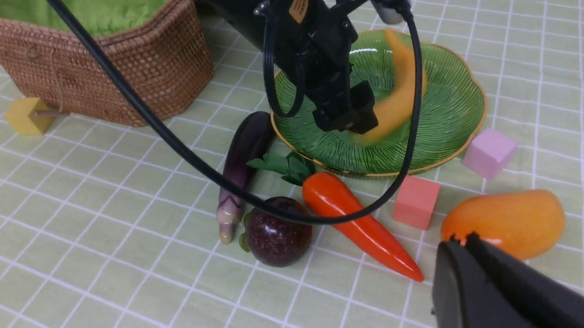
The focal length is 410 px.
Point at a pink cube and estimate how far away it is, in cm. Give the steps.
Location: (487, 152)
Edge pixels: (477, 173), (502, 134)
Span in pixels = √((502 − 477)² + (173 − 134)²) = 46 px
Real span ≈ 4.8 cm
Depth = focal length × real span ÷ span in pixels = 410 × 4.8 ÷ 46 = 42.8 cm
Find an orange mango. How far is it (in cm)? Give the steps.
Location: (502, 223)
Edge pixels: (440, 233), (564, 221)
Span in pixels = √((564 − 440)² + (233 − 221)²) = 125 px
Real span ≈ 10.6 cm
Depth = focal length × real span ÷ span in pixels = 410 × 10.6 ÷ 125 = 34.8 cm
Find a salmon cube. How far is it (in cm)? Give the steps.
Location: (416, 202)
Edge pixels: (409, 225), (422, 179)
Span in pixels = √((422 − 409)² + (225 − 179)²) = 48 px
Real span ≈ 4.8 cm
Depth = focal length × real span ÷ span in pixels = 410 × 4.8 ÷ 48 = 41.0 cm
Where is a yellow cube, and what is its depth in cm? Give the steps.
Location: (24, 116)
Edge pixels: (18, 133), (43, 100)
Span in pixels = √((43 − 18)² + (133 − 100)²) = 41 px
Real span ≈ 5.4 cm
Depth = focal length × real span ÷ span in pixels = 410 × 5.4 ÷ 41 = 54.0 cm
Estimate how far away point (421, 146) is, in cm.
47.2
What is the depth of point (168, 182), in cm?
47.0
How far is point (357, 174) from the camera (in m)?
0.42
